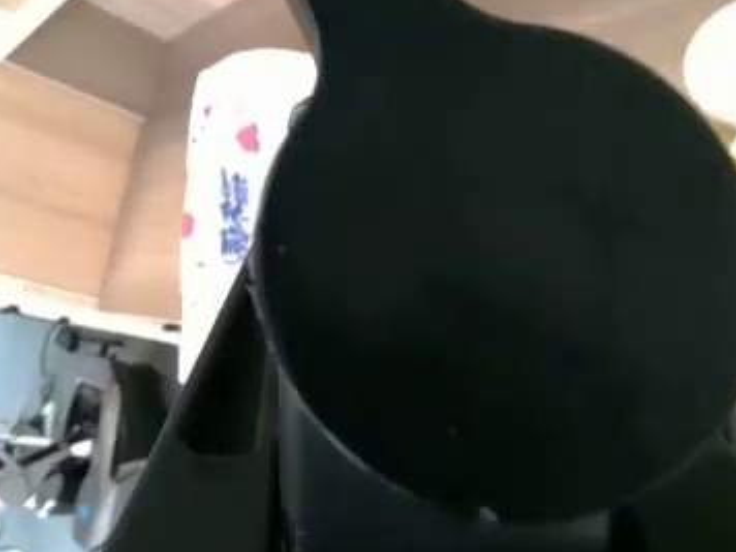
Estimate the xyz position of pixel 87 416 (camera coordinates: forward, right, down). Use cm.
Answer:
(211.1, -89.4, 44.6)

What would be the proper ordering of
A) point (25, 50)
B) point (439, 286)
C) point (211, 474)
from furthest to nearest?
point (25, 50)
point (211, 474)
point (439, 286)

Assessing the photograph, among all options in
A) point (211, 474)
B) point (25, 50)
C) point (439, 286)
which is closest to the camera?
point (439, 286)

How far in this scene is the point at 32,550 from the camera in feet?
8.538

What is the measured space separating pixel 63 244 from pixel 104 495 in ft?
3.596

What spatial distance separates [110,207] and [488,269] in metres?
1.120

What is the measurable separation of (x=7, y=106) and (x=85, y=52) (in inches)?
5.72

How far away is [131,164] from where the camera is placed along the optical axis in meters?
1.103

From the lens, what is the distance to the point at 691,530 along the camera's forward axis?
0.247ft

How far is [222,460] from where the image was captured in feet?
0.269

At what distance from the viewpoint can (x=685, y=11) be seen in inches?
17.28

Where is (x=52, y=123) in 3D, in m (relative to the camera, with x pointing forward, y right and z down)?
(1.028, -0.490, -0.238)

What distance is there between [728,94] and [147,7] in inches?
39.42

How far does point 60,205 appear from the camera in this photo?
1039 mm

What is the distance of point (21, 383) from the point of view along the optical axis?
116.90 inches

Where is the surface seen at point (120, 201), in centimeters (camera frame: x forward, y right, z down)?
(109.2, -40.6, -12.3)

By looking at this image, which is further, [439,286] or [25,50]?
[25,50]

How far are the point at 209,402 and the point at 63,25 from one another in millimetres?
1103

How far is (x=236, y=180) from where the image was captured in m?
0.703

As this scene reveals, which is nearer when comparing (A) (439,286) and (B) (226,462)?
(A) (439,286)

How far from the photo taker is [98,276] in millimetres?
1076

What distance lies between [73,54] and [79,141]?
0.132 m

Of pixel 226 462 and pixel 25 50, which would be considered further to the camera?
pixel 25 50
